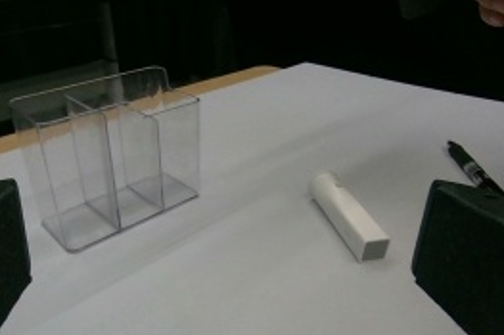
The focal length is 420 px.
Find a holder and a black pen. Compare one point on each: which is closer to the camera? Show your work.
Holder: at (108, 129), depth ≈ 27.9 cm
Black pen: at (464, 161), depth ≈ 38.9 cm
Compare the depths: 27.9 < 38.9
Closer to the camera: holder
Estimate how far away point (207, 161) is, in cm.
42.9
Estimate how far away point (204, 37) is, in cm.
276.4
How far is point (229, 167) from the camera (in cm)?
41.7
